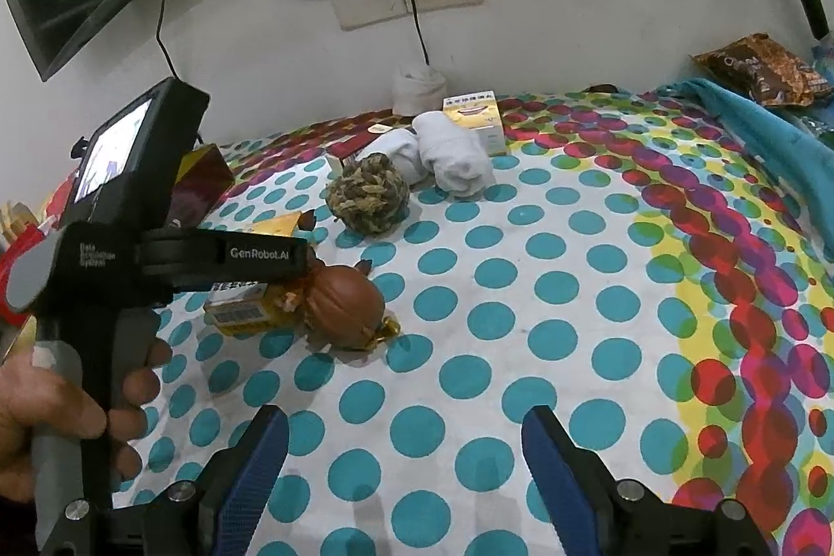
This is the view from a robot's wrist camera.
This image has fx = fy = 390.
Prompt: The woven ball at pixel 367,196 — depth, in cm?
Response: 24.2cm

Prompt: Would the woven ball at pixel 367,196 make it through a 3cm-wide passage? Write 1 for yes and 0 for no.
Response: 0

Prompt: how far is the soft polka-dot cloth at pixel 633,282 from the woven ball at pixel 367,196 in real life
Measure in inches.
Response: 6.6in

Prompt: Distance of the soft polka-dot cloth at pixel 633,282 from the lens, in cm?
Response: 18.8cm

